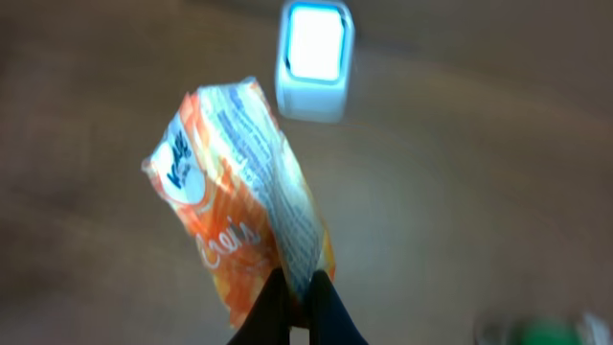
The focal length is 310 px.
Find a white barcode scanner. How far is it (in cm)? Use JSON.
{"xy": [318, 32], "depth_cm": 38.1}
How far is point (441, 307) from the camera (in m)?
0.366
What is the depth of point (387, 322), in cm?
36.2
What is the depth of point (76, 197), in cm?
40.6
